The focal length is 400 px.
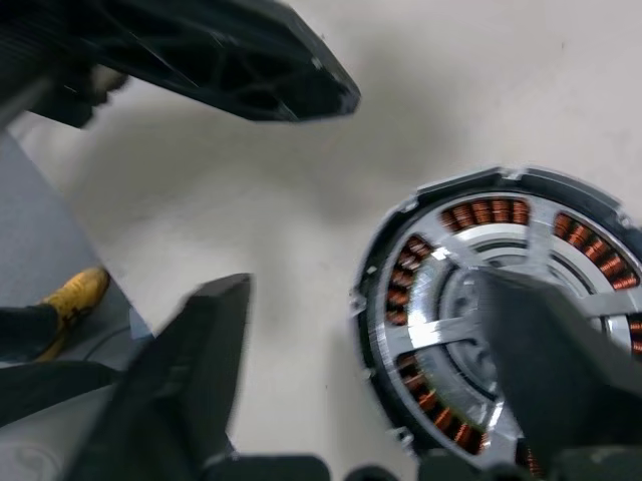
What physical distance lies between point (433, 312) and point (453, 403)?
0.02 m

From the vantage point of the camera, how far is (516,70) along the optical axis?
0.17 m

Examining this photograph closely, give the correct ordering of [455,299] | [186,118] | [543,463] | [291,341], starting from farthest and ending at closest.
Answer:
[186,118] → [291,341] → [455,299] → [543,463]

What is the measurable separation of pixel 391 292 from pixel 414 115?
89mm

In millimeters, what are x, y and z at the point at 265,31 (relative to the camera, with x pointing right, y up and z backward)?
(-11, 47, -88)

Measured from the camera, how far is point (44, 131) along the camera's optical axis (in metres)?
0.20

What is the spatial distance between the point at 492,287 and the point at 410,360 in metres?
0.03

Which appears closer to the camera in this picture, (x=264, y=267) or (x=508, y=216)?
(x=508, y=216)

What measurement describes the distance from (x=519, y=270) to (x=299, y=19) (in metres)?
0.09

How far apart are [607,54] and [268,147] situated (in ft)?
0.48

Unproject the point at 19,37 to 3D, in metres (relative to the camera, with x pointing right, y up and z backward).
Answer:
(-0.066, 0.046, -0.087)

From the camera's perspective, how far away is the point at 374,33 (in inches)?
7.23

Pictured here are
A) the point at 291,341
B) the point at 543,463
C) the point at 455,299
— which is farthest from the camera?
the point at 291,341

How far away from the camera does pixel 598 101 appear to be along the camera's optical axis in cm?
15.4

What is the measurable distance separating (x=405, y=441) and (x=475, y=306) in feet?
0.14

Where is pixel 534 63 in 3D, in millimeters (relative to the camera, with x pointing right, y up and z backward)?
(92, 75, -164)

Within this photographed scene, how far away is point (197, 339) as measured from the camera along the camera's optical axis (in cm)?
6.8

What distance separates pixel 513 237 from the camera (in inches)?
4.40

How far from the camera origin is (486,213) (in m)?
0.12

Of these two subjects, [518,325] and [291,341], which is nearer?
[518,325]

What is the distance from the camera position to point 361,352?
10.9cm

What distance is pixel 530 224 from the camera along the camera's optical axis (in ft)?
0.37
